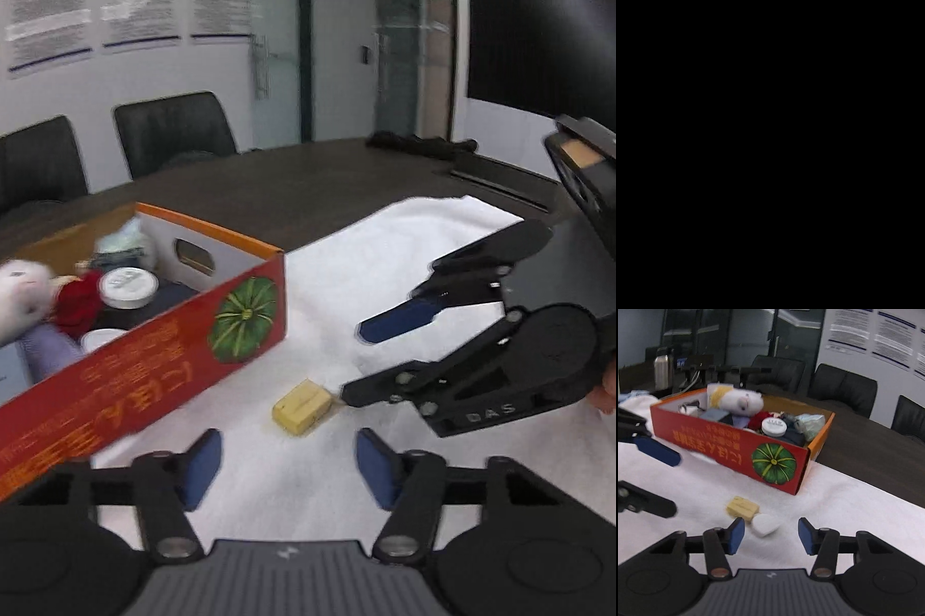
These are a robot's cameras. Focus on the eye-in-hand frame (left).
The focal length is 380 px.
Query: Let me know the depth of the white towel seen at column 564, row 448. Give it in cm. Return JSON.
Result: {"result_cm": 18.6}
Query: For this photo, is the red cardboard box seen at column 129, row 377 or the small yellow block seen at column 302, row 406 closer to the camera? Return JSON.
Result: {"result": "red cardboard box"}
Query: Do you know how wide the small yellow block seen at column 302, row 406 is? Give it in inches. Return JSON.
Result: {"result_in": 0.9}
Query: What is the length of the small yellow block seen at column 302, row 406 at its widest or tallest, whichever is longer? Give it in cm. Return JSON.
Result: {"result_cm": 3.4}
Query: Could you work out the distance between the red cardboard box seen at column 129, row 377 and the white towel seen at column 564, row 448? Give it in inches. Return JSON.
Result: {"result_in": 10.2}
